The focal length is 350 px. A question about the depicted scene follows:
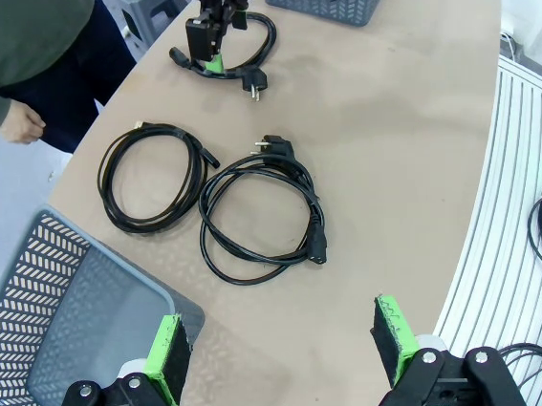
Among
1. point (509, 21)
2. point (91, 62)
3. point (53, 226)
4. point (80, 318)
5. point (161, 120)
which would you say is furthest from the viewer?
point (509, 21)

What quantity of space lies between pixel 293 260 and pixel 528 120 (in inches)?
27.11

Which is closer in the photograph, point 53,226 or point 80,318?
point 53,226

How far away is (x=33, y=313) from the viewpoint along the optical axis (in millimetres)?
360

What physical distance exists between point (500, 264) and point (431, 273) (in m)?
0.258

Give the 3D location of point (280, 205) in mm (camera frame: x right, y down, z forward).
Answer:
(12, 4, 445)

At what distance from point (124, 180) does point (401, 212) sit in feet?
1.263

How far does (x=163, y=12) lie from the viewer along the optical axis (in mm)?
1481

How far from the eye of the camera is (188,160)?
1.545ft

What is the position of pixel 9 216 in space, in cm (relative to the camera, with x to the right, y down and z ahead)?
(-120.6, 5.5, 127.6)

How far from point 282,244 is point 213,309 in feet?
0.384

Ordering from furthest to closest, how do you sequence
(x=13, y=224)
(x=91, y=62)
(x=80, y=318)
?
(x=13, y=224)
(x=91, y=62)
(x=80, y=318)

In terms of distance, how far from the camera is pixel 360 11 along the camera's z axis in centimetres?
50.0

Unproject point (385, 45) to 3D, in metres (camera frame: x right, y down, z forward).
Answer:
(0.202, -0.279, 0.547)

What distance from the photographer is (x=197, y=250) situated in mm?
427

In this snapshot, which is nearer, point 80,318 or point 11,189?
point 80,318

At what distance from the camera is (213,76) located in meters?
0.517

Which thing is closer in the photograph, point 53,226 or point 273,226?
point 53,226

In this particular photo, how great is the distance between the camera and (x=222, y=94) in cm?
51.3

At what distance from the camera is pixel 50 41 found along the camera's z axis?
49.8 centimetres

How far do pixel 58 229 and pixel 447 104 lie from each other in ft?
1.931

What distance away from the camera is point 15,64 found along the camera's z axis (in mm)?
459

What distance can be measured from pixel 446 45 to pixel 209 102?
45.1cm
